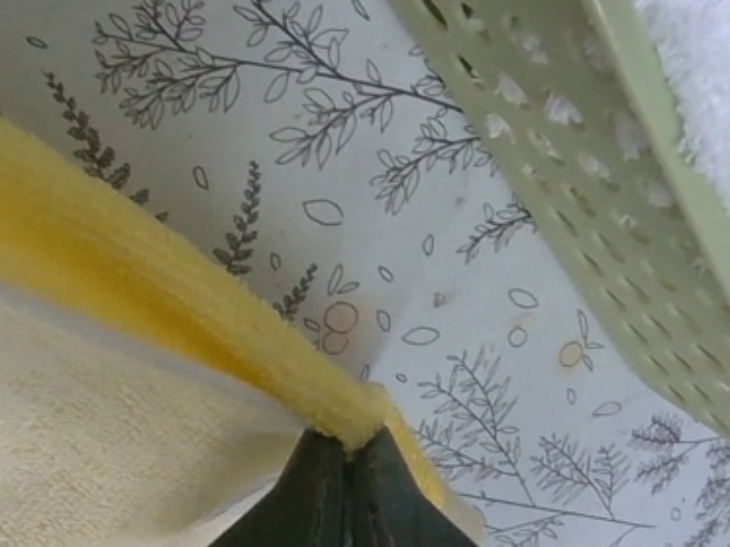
Depth of the point at (x=156, y=106) from the viewer (cm)?
=> 16.5 centimeters
Estimate the true distance between the basket at pixel (x=615, y=189) and the point at (x=246, y=430). In cm, please.
=> 9.4 centimeters
Which lies at a shorter distance from the camera: the point at (x=246, y=430) or the basket at pixel (x=615, y=189)?
=> the basket at pixel (x=615, y=189)
